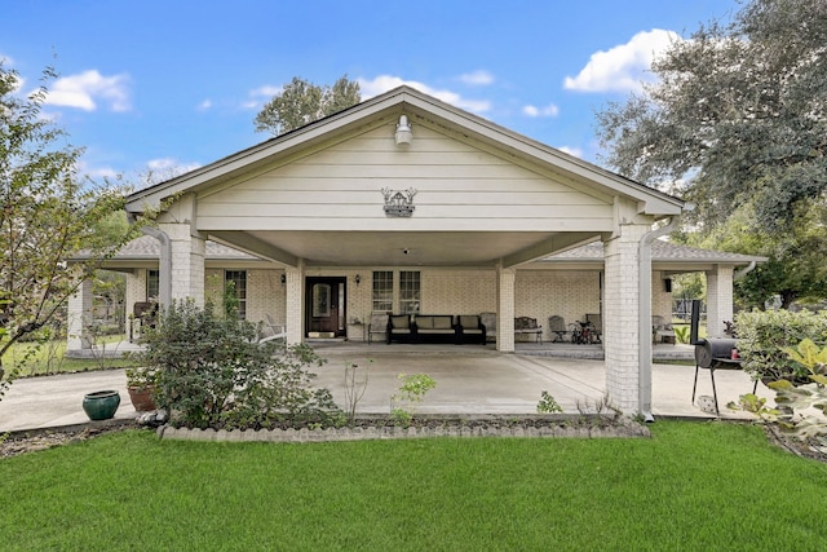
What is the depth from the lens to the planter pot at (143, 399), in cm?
528.9
